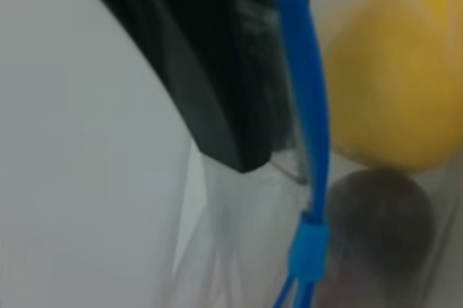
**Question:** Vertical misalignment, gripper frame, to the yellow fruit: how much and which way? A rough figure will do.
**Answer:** up: 6 millimetres

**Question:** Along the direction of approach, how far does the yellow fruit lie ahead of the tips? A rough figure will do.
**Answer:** roughly 99 millimetres

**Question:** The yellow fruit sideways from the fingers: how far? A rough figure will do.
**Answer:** right: 57 millimetres

